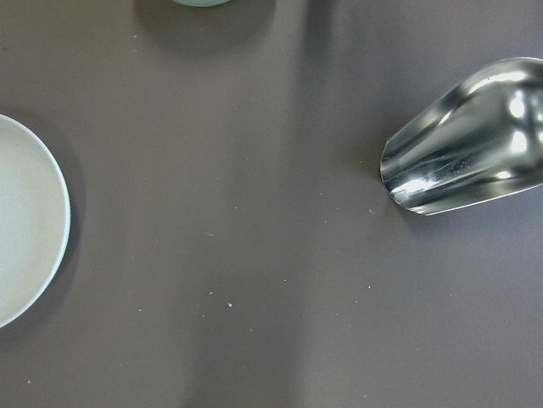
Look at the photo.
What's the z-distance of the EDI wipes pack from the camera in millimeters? not in this picture
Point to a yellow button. no yellow button in this image
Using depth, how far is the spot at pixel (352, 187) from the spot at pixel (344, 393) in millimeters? about 169 millimetres
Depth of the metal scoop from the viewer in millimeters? about 312 millimetres
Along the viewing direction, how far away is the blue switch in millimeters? blue switch not visible
